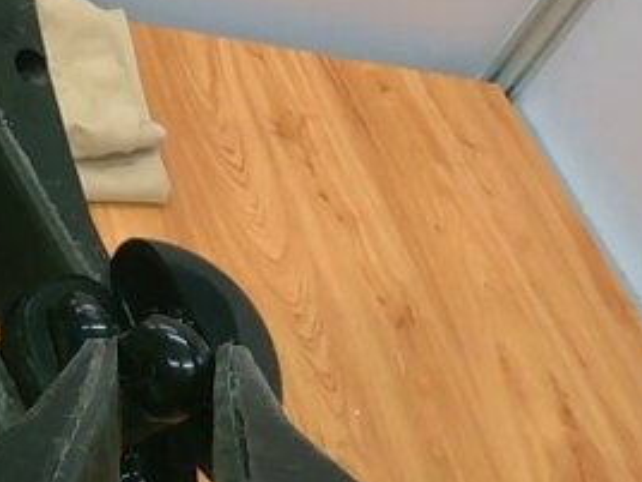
the surface at (x=346, y=456) camera range	22 in
the surface at (x=360, y=346) camera distance	24 in
the surface at (x=106, y=425) observed depth	4 in
farther item, the surface at (x=322, y=444) vs the surface at (x=597, y=459)	the surface at (x=597, y=459)
